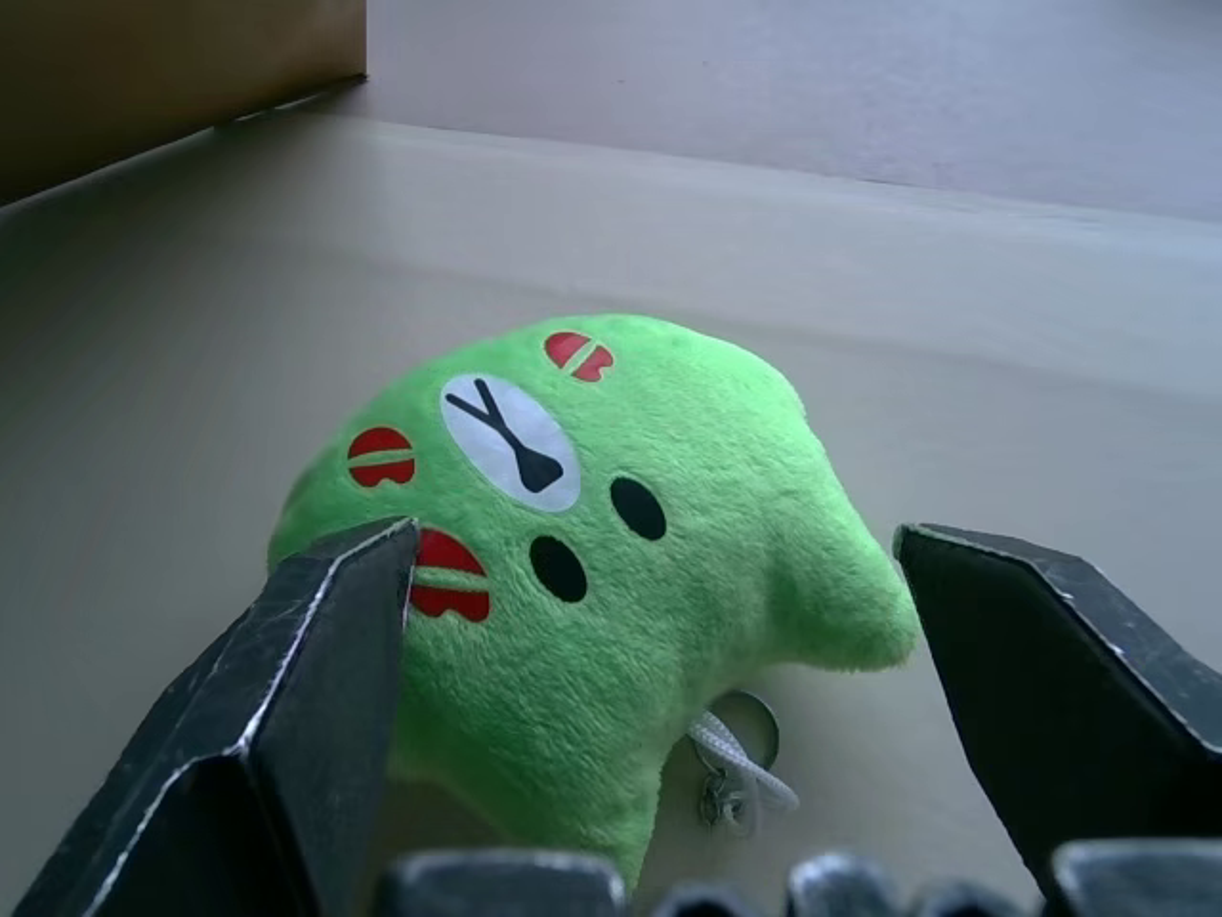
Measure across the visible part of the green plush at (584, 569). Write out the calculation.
Physical span ~ 7.2 cm
Opposite edges: (418, 367), (700, 709)
Span in the image = sqrt((700 - 418)**2 + (709 - 367)**2) = 443 px
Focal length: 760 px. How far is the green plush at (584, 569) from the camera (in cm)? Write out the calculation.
Distance from the camera = focal length * physical span / span in the image = 760 * 7.2 / 443 = 12.4 cm
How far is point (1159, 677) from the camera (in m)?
0.062
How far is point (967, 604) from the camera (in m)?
0.087
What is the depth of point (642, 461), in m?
0.120
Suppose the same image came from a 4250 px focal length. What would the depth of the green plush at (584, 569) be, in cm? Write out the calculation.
Distance from the camera = focal length * physical span / span in the image = 4250 * 7.2 / 443 = 69.1 cm
